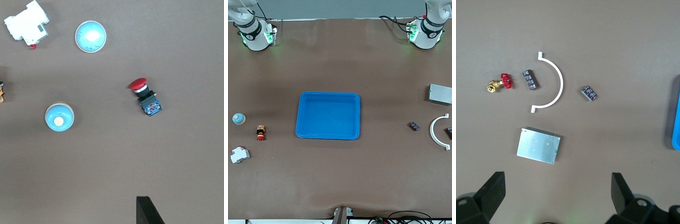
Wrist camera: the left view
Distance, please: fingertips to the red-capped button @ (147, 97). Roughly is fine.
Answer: 41 cm
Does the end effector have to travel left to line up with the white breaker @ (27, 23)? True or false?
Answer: True
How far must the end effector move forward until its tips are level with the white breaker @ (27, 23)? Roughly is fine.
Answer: 36 cm
